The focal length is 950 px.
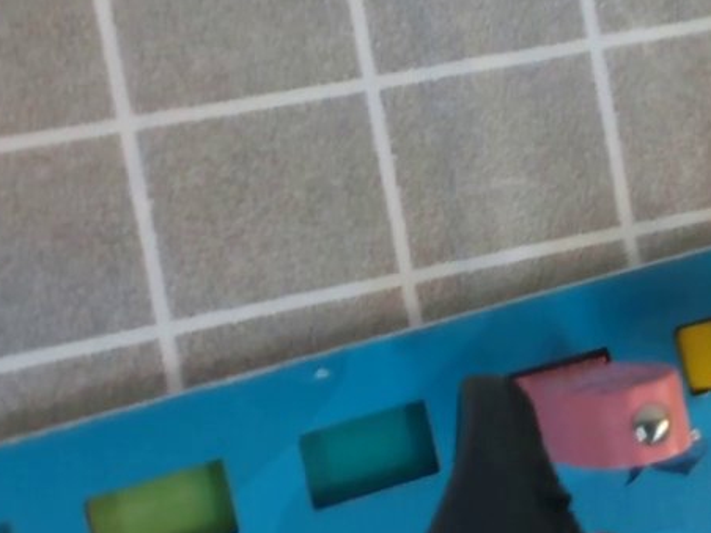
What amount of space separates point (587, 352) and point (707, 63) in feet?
0.237

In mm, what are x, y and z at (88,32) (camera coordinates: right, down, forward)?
(-53, -47, 190)

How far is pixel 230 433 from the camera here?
0.600 feet

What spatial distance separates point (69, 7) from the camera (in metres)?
0.190

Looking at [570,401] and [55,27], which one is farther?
[55,27]

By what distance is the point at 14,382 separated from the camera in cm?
18.4

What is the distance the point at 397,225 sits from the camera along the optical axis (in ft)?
0.654

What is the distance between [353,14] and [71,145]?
63mm

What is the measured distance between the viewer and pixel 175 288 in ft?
0.625

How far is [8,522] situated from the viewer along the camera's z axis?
0.578 ft

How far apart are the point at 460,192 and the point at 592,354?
0.043 m

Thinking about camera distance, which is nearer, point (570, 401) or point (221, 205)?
point (570, 401)

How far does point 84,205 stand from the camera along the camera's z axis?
0.188 meters

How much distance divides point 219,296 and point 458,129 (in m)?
0.061

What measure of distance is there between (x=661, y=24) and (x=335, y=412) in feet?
0.366

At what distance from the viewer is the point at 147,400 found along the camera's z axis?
0.187 meters

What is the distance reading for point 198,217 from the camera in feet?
0.629

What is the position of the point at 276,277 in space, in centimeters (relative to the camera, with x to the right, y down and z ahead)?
(-1.6, 0.2, 19.4)

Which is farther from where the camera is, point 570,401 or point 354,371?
point 354,371

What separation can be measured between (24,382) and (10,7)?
0.073m

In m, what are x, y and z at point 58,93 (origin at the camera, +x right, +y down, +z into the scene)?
(-0.058, -0.034, 0.188)
